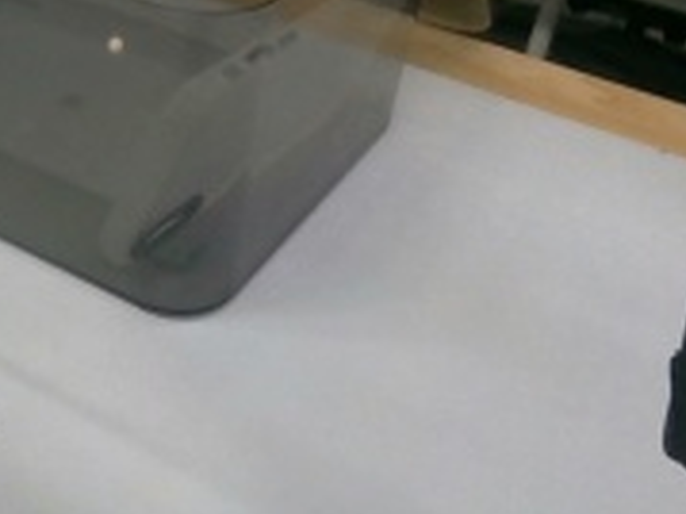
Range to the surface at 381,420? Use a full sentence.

The camera sees the surface at 381,420 at a depth of 233 millimeters.

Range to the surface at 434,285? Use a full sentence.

The camera sees the surface at 434,285 at a depth of 282 millimeters.

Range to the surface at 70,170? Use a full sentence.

The camera sees the surface at 70,170 at a depth of 230 millimeters.

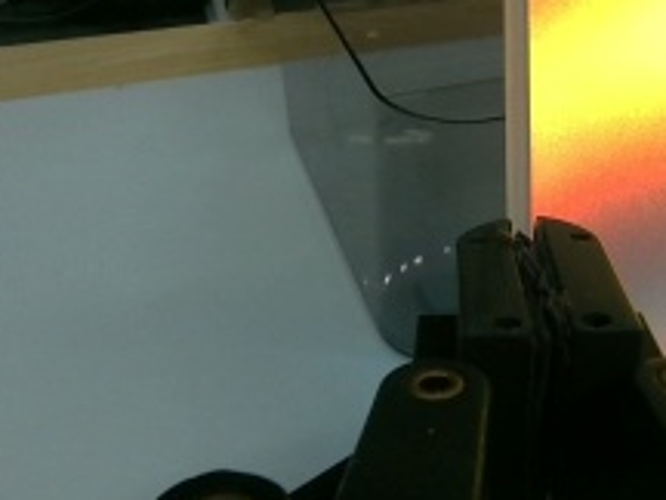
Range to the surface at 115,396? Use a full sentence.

The camera sees the surface at 115,396 at a depth of 229 millimeters.

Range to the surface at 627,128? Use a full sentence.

The camera sees the surface at 627,128 at a depth of 94 millimeters.

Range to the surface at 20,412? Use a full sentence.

The camera sees the surface at 20,412 at a depth of 227 millimeters.

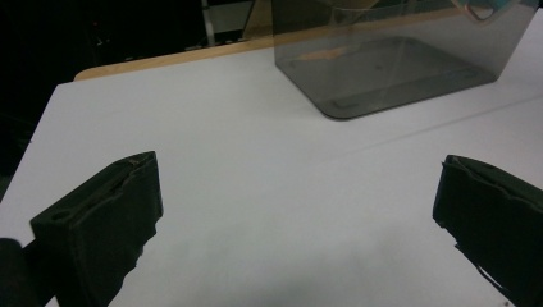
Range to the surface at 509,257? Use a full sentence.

The camera sees the surface at 509,257 at a depth of 66 millimeters.

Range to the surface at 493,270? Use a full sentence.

The camera sees the surface at 493,270 at a depth of 71 millimeters.

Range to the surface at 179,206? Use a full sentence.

The camera sees the surface at 179,206 at a depth of 198 millimeters.

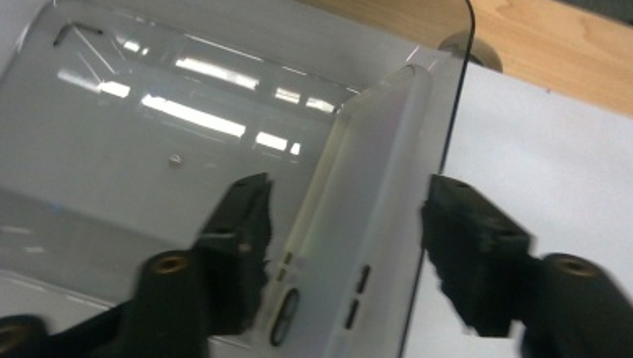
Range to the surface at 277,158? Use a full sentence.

The camera sees the surface at 277,158 at a depth of 213 millimeters.

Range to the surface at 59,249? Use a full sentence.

The camera sees the surface at 59,249 at a depth of 187 millimeters.

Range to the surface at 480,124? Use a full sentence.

The camera sees the surface at 480,124 at a depth of 235 millimeters.

